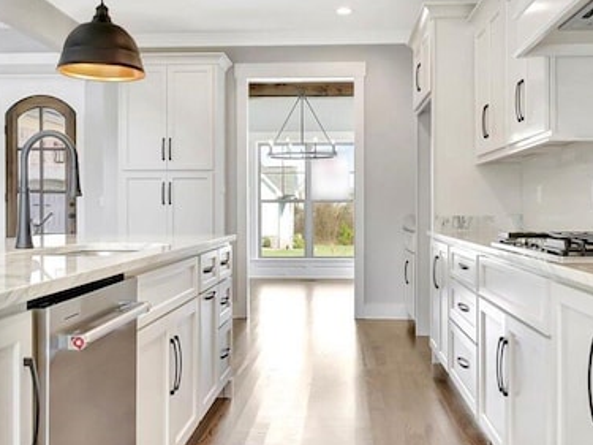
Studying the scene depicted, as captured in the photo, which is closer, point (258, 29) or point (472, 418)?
point (472, 418)

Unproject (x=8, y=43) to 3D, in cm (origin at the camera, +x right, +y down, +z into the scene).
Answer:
(-353, -219, 787)

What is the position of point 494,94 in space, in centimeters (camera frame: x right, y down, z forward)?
(122, -79, 390)

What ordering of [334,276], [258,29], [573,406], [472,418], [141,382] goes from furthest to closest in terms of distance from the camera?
[334,276]
[258,29]
[472,418]
[141,382]
[573,406]

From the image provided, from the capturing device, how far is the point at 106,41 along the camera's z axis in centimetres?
282

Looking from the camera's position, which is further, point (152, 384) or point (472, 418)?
point (472, 418)

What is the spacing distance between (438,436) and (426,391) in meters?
0.77

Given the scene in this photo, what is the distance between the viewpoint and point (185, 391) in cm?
261

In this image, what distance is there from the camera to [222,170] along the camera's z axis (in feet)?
19.8

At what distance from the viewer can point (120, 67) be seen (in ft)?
10.2

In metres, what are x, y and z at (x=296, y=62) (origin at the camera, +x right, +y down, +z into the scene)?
(0.00, -1.58, 6.28)

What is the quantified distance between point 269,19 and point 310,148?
4.64 meters

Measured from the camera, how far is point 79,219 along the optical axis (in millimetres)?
7603

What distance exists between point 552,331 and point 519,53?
135 cm

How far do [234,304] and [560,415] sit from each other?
4692 millimetres

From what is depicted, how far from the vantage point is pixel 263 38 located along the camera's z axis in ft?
20.4

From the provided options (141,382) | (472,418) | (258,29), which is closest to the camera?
(141,382)

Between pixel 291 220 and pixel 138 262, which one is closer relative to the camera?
pixel 138 262

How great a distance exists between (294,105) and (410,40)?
13.9 feet

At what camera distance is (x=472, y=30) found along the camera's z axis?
14.7 feet

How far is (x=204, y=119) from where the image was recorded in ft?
19.7

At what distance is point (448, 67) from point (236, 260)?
2.79m

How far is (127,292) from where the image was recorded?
6.08 feet
